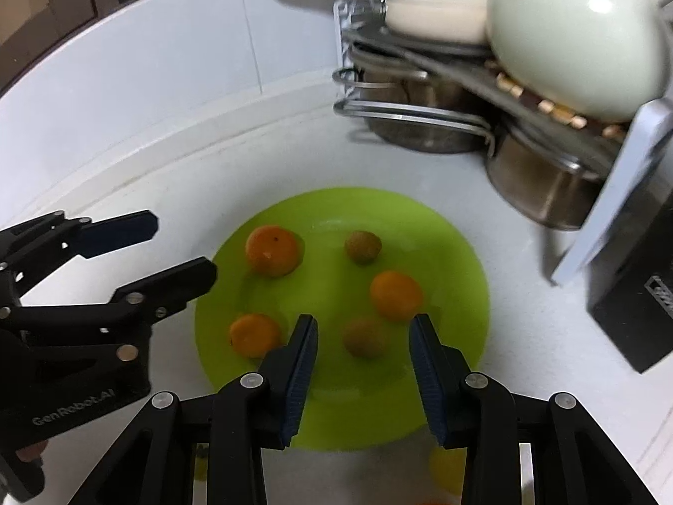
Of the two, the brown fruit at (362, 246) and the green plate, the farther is the brown fruit.
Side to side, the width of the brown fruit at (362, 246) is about 2.7 cm.
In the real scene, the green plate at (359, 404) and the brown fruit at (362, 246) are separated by 11.7 cm, point to point.
